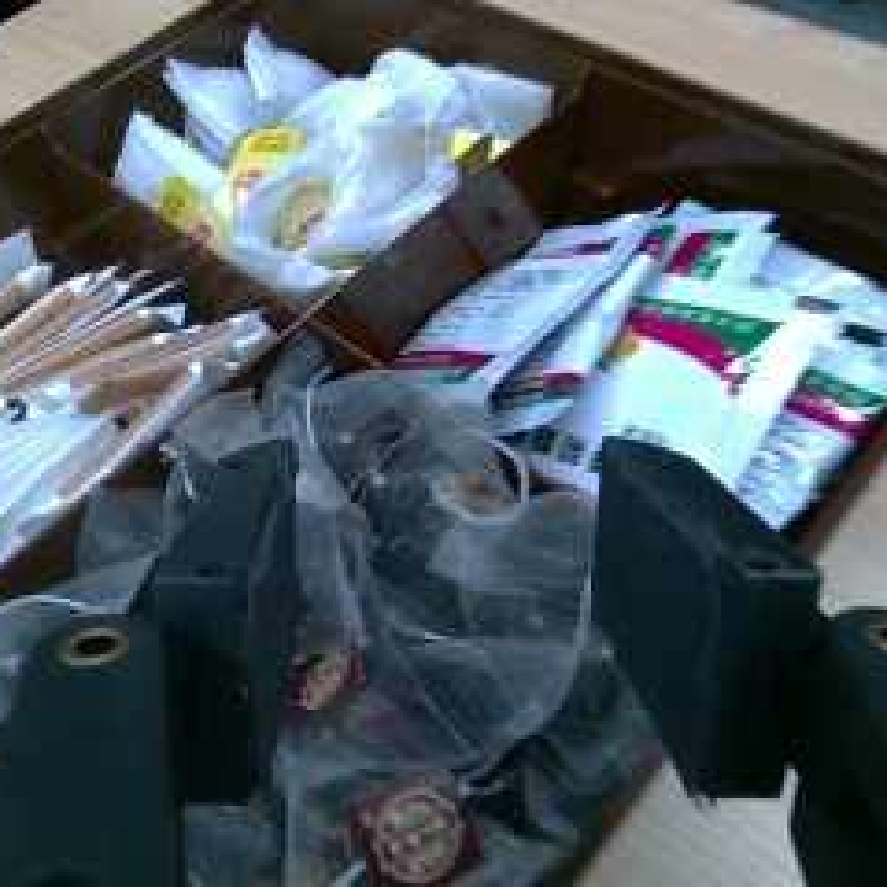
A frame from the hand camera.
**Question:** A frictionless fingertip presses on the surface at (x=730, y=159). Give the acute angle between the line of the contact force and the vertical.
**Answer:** Roughly 83°.

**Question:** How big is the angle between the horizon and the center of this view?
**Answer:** Roughly 57°.

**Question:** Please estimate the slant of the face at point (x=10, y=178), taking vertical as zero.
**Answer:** Roughly 13°.

